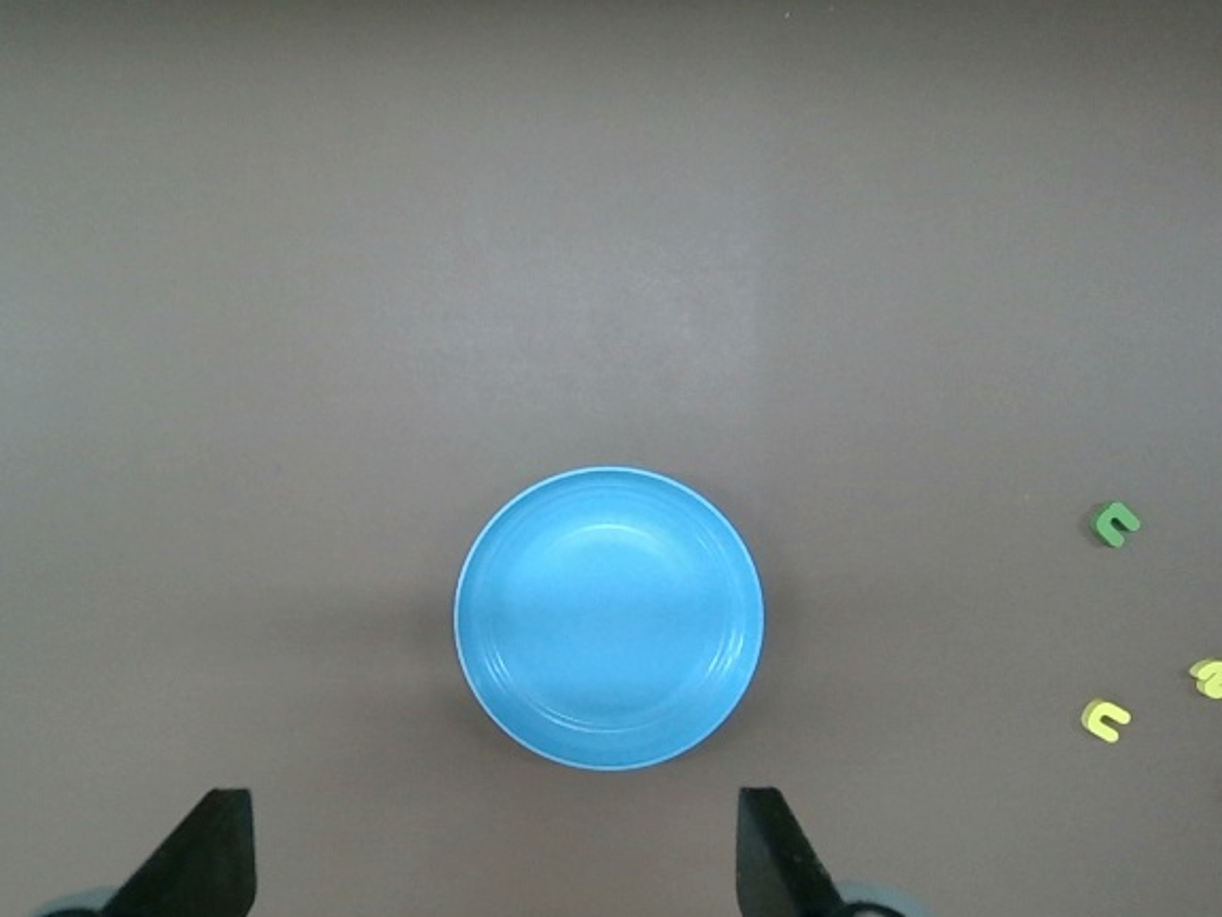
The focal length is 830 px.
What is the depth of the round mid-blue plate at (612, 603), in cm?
52.7
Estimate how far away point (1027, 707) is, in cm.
54.4
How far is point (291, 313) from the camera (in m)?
0.540
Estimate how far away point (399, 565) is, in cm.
55.2
